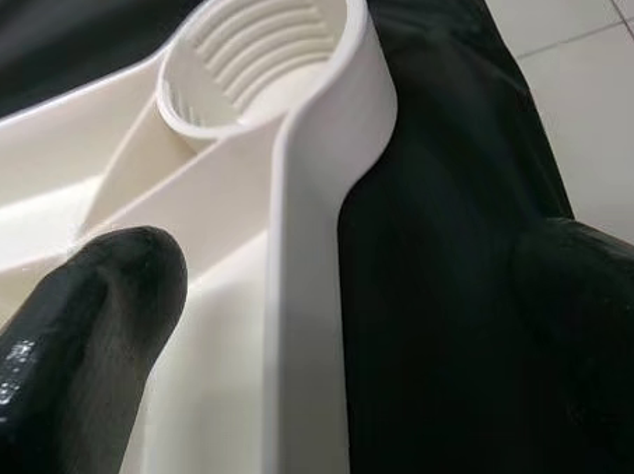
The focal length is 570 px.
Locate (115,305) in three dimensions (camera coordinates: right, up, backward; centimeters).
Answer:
(-2.7, -0.9, -7.6)

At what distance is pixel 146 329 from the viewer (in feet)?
0.292

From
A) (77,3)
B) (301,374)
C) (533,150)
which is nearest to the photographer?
(301,374)

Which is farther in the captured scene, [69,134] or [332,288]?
[69,134]

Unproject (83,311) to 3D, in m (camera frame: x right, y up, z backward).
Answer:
(-0.028, -0.009, -0.068)

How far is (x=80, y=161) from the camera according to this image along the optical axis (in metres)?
0.182

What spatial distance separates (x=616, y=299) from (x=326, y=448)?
0.049 meters

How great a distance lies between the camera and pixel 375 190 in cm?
12.8

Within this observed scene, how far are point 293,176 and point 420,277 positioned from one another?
3.4cm

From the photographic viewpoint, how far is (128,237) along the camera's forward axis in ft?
0.292

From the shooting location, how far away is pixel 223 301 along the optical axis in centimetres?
12.9

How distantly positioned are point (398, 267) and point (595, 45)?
931 mm

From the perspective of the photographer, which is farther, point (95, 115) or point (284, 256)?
point (95, 115)

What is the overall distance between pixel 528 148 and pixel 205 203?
0.244ft

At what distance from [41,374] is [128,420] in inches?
1.15

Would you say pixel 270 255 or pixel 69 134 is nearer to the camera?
pixel 270 255

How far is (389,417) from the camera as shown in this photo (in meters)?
0.106

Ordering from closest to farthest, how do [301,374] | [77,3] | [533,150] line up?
1. [301,374]
2. [533,150]
3. [77,3]

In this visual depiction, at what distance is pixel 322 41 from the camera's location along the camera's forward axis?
0.470 feet

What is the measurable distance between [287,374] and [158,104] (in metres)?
0.080

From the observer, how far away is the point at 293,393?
88 mm

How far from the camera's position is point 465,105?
0.430 ft

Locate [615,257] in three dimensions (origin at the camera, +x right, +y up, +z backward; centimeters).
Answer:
(4.0, -0.3, -7.8)
